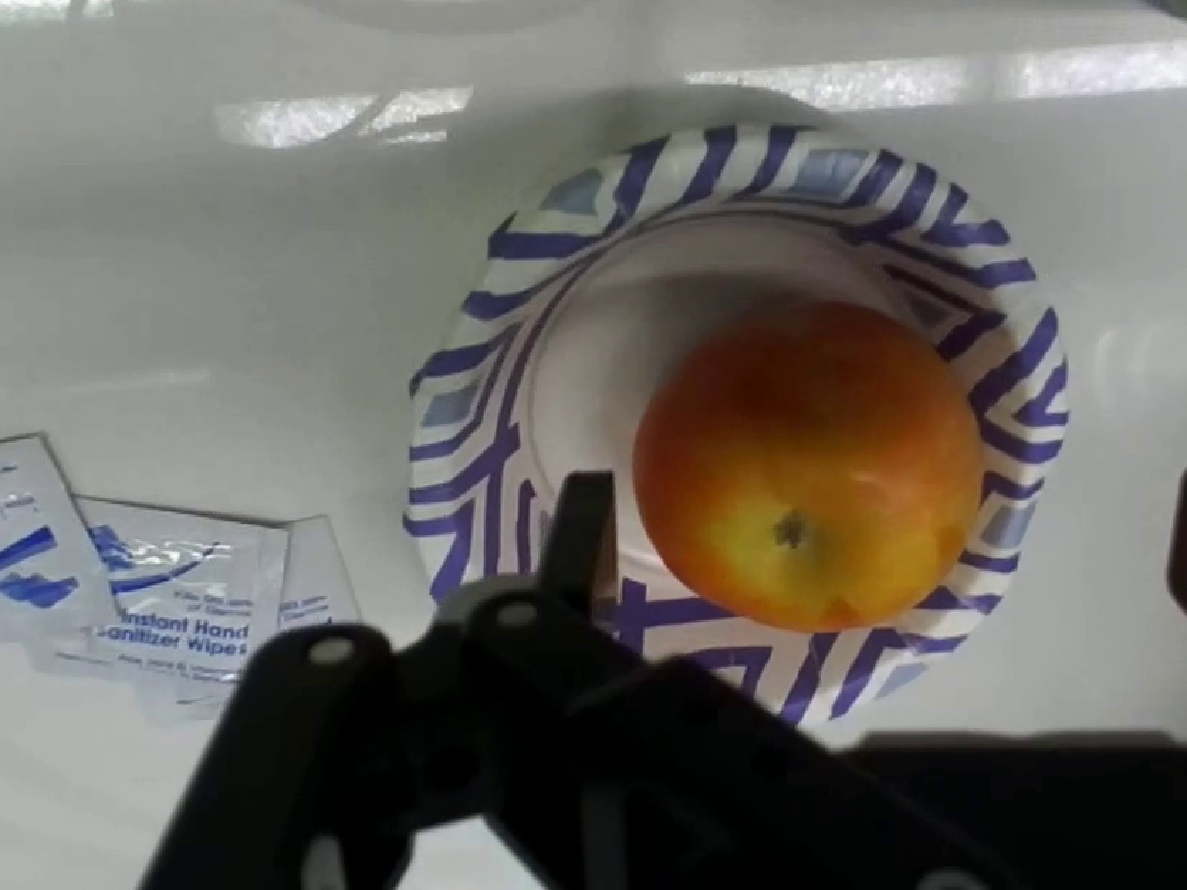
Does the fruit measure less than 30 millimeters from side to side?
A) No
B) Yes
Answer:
A)
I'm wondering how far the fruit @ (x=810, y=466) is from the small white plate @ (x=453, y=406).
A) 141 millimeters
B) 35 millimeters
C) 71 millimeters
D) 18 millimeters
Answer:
C)
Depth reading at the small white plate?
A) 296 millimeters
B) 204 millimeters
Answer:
B)
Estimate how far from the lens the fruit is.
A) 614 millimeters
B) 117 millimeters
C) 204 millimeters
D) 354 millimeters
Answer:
C)
